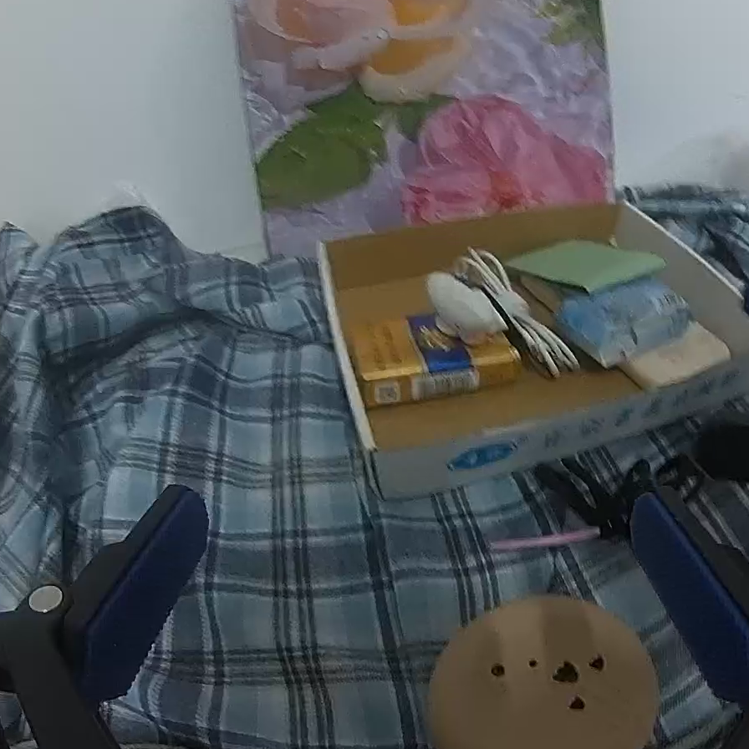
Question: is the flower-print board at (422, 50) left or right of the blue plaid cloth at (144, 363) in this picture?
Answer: right

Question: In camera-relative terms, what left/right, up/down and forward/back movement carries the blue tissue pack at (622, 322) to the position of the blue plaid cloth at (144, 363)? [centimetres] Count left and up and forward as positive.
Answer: 28.5, -2.4, 1.9

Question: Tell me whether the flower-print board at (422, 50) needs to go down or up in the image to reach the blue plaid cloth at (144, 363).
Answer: down

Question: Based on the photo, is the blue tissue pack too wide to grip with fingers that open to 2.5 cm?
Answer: yes

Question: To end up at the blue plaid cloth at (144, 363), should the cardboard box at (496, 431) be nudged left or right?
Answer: left

